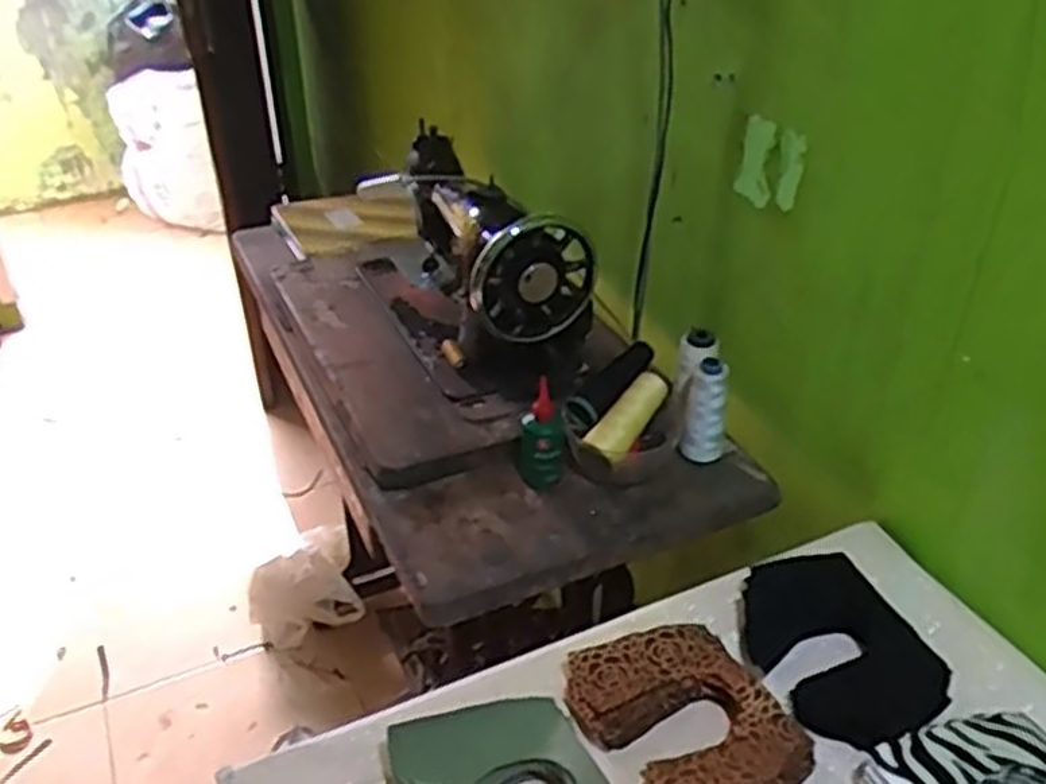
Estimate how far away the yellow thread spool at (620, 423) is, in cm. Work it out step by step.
Edges: (665, 380), (598, 454)
True span ~ 10.2 cm
Span in pixels = sqrt((665 - 598)**2 + (454 - 380)**2) = 100 px
Focal length ~ 930 px
Depth = focal length * true span / span in pixels = 930 * 10.2 / 100 = 94.9 cm
